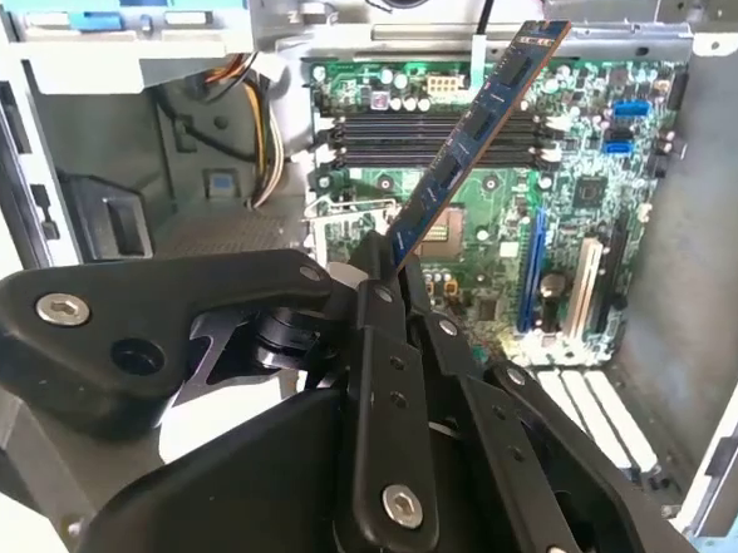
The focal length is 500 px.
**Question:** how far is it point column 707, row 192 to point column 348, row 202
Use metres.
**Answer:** 0.228 metres

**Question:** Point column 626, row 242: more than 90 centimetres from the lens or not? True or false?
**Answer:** False

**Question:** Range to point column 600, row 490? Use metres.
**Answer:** 0.088 metres

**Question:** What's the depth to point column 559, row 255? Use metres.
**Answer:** 0.377 metres

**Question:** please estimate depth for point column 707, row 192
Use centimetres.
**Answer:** 30.5 centimetres

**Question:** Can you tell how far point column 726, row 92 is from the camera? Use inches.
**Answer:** 11.3 inches

